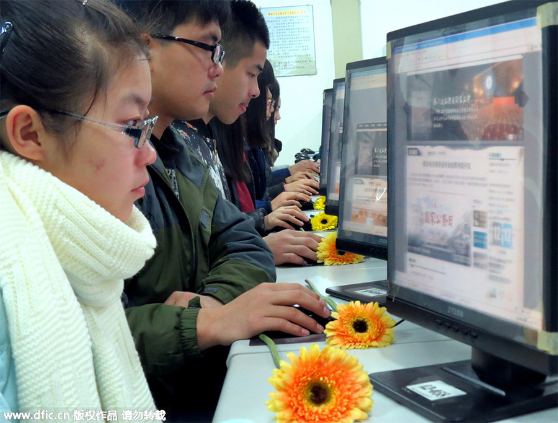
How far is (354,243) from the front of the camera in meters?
1.24

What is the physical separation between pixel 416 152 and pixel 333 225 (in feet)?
4.56

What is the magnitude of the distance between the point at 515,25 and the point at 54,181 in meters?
0.61

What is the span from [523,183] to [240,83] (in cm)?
160

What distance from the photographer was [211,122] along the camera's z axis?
242 centimetres

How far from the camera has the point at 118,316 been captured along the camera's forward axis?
0.88 m

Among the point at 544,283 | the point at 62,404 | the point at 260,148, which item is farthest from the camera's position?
the point at 260,148

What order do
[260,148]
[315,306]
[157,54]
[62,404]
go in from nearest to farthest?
[62,404], [315,306], [157,54], [260,148]

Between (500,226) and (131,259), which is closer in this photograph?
(500,226)

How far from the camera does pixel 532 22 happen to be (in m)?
0.54

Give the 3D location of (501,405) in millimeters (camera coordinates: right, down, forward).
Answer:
(246, 215, 597)

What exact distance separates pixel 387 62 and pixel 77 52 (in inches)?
17.6

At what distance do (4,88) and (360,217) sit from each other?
2.48ft

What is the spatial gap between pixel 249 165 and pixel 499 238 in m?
2.46

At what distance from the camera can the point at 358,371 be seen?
2.08 ft

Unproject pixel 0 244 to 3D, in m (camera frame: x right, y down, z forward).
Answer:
(-0.36, 0.04, 0.69)

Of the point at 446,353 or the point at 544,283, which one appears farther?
the point at 446,353

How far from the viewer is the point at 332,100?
2.06 metres

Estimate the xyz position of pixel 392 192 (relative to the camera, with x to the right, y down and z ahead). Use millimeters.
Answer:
(166, -27, 789)

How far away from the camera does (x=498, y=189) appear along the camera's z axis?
0.59 m

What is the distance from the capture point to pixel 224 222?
139 centimetres

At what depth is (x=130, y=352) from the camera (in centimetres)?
88
